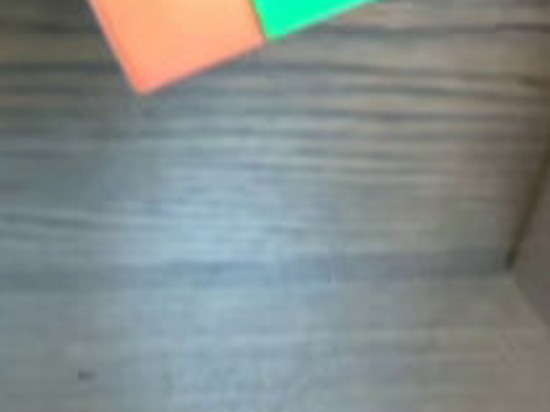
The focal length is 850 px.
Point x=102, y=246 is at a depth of 0.23 metres.
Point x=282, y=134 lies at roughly 0.22 metres from the camera.
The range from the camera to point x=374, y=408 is 0.28 metres.
